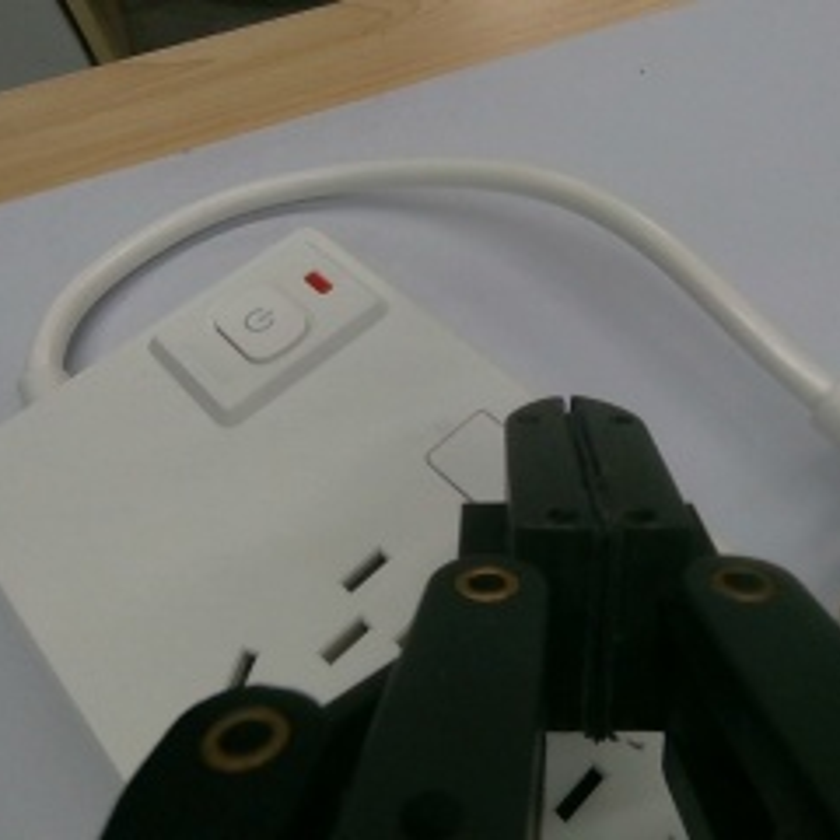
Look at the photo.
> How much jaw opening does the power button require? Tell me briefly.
Approximately 15 mm.
